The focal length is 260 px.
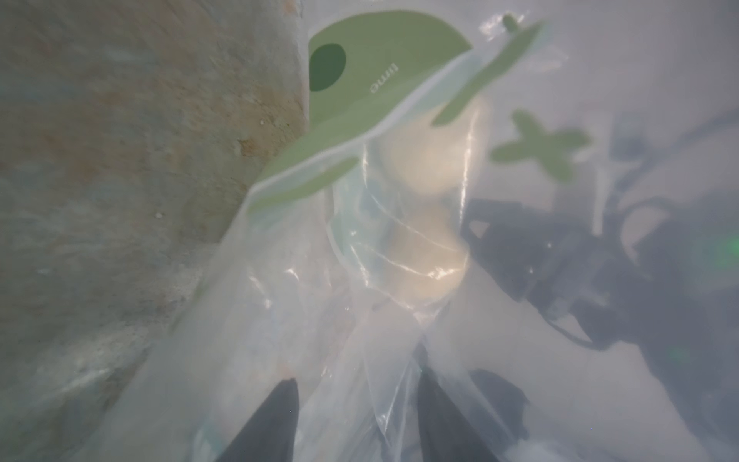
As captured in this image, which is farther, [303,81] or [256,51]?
[303,81]

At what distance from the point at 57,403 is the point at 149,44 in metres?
0.10

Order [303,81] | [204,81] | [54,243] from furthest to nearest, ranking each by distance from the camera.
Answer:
1. [303,81]
2. [204,81]
3. [54,243]

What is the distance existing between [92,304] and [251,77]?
3.48 inches

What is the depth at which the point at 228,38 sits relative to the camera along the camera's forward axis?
92 mm

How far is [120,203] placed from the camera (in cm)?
7.5

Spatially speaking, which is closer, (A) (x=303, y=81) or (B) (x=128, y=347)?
(B) (x=128, y=347)

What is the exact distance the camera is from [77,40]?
0.06 m

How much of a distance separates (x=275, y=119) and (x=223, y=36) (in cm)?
3.1

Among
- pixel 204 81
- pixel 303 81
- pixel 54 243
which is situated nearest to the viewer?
pixel 54 243

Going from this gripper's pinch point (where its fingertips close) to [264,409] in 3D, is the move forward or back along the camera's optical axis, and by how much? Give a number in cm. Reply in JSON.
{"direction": "back", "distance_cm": 2.0}

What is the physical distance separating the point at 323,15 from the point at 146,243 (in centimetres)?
12.4

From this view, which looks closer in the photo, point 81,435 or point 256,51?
point 81,435

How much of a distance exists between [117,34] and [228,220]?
5.8 centimetres

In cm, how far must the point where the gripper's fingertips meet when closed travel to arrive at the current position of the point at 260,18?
13.7

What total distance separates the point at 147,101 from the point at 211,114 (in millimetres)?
19

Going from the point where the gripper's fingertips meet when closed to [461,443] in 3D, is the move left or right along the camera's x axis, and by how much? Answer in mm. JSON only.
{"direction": "right", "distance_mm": 24}

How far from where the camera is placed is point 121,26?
0.07 m

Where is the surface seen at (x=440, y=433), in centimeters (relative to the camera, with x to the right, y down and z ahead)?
(2.1, 4.8, 6.9)

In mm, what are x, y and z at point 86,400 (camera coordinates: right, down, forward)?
(-81, 44, 76)

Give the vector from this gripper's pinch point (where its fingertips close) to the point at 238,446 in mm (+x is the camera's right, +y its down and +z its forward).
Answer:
(-29, -4, -33)

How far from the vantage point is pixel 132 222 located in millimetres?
78

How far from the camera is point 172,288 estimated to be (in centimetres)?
9.1

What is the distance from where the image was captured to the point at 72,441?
75 millimetres

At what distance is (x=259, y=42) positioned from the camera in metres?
0.10

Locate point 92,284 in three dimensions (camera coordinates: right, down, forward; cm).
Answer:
(-7.6, 1.2, 7.3)

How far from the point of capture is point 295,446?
0.16 metres
